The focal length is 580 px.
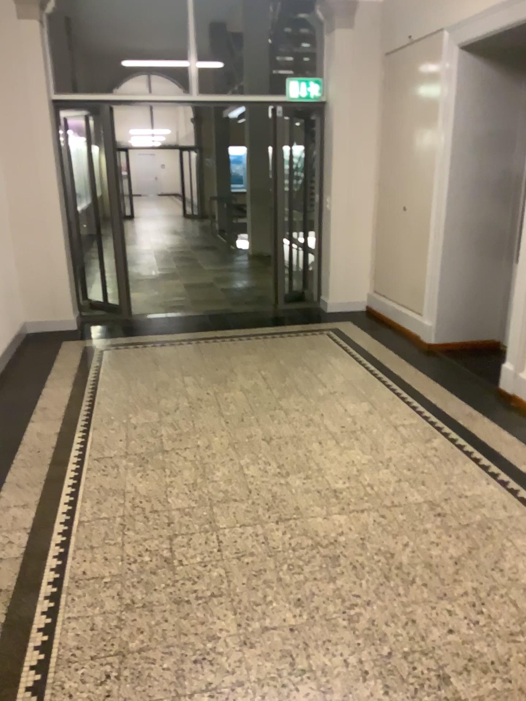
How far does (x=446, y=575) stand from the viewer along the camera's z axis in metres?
2.23

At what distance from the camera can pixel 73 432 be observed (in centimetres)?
348

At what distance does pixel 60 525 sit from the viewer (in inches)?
101

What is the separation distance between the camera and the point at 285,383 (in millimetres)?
4215

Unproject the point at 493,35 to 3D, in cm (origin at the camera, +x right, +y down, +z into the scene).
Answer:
(158, -210, 393)

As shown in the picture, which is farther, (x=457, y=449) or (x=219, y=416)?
(x=219, y=416)

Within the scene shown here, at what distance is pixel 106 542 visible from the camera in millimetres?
2445

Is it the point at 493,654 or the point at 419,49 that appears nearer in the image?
the point at 493,654

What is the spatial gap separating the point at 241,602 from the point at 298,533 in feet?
1.55

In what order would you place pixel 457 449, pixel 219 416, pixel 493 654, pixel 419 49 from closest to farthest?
pixel 493 654, pixel 457 449, pixel 219 416, pixel 419 49

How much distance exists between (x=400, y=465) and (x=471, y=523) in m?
0.55

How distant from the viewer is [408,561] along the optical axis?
2.31 m

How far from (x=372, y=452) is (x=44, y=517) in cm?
172

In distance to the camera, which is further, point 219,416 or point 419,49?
point 419,49

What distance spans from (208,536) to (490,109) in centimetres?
386

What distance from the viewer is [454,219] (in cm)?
464

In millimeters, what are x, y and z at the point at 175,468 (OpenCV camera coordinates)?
(-459, 665, 3049)

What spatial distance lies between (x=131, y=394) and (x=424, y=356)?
2.35 metres

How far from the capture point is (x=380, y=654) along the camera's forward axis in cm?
187

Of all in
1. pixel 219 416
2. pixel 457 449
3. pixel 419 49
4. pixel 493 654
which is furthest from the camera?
pixel 419 49

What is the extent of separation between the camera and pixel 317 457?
10.4 feet

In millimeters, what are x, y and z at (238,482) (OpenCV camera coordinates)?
(-119, 705, 2914)

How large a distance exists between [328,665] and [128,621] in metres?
0.71
